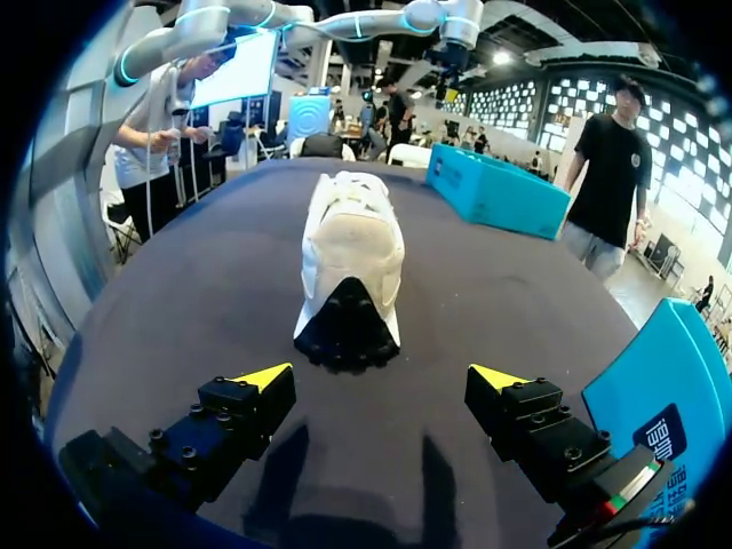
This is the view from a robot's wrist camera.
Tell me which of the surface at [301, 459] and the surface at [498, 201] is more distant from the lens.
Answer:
the surface at [498, 201]
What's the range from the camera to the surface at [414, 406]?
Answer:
about 16.8 centimeters
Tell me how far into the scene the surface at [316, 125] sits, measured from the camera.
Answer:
about 271.4 centimeters
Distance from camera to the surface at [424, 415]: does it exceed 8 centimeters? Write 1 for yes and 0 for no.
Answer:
1
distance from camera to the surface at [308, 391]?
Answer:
about 16.5 centimeters
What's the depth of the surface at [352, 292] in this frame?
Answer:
about 15.2 centimeters
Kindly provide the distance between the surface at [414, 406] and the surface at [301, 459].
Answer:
about 9.4 centimeters
